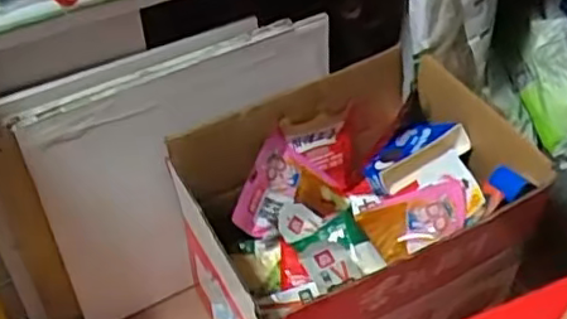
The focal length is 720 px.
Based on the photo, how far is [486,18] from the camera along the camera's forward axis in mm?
1367

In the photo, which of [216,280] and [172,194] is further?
[172,194]

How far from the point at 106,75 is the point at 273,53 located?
29.3 cm

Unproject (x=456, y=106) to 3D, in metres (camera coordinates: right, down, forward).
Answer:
(0.322, -0.101, 1.393)

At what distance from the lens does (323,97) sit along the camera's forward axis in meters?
1.371

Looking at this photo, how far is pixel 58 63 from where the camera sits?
1151mm

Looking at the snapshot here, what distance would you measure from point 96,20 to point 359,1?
1.791 feet

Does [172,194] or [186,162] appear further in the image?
[172,194]

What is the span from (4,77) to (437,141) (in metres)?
0.778

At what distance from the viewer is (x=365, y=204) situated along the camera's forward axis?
141.5 cm

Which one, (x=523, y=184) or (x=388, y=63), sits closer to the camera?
(x=523, y=184)

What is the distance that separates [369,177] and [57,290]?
66.8 cm

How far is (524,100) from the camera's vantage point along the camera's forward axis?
1.535 m

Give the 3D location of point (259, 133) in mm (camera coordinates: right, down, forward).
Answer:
(-46, -50, 1350)

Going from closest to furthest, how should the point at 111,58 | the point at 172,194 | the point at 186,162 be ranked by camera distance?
the point at 111,58
the point at 186,162
the point at 172,194

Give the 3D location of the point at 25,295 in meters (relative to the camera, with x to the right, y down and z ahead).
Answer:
(-0.515, 0.273, 1.418)

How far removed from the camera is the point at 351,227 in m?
1.294

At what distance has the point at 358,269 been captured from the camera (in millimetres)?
1224

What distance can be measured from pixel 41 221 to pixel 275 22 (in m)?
0.569

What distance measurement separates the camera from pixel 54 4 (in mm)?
1056

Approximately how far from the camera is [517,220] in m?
1.168

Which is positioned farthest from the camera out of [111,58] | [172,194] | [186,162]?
[172,194]

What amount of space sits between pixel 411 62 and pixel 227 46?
372 mm
